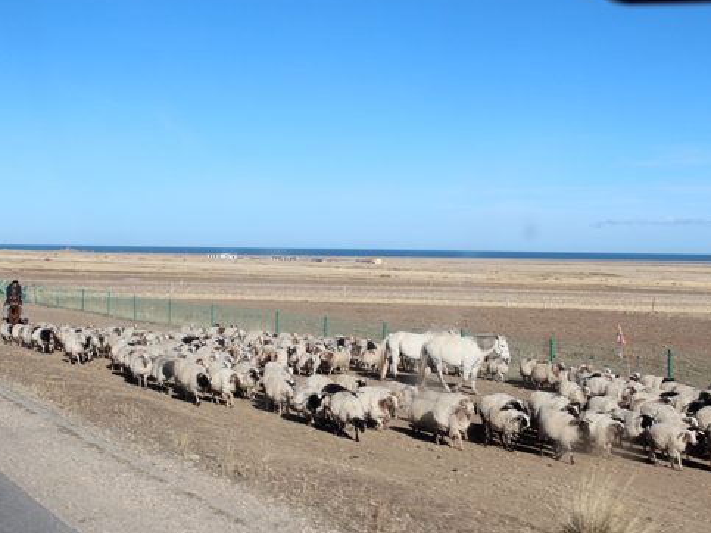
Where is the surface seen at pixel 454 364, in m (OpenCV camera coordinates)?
(2.77, 2.75, 19.79)

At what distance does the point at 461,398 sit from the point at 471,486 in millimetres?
3242

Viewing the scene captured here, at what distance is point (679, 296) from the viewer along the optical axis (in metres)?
65.7

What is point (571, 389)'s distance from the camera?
16827 mm

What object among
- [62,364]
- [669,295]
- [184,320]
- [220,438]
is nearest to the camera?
[220,438]

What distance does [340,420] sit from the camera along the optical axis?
13.4 metres

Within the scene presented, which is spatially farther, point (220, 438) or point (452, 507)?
point (220, 438)

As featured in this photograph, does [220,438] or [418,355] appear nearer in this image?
[220,438]

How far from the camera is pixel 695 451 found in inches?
528

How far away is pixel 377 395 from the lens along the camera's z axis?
1444 centimetres

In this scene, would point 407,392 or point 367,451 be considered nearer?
point 367,451

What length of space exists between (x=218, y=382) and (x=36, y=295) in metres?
33.5

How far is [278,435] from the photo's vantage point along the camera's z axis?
13373 mm

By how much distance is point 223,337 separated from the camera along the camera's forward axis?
24.5m

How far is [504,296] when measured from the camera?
6298cm

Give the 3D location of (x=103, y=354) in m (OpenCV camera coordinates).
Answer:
(-8.21, 2.86, 22.88)

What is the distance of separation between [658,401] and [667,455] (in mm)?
2033

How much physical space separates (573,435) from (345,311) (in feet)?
107

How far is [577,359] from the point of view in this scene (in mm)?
25043

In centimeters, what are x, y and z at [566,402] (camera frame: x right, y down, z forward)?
(414, 268, 1389)

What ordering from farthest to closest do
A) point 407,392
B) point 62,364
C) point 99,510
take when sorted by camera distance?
point 62,364 > point 407,392 > point 99,510

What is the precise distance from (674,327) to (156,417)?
31.8 meters

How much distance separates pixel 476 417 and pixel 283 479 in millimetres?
7782
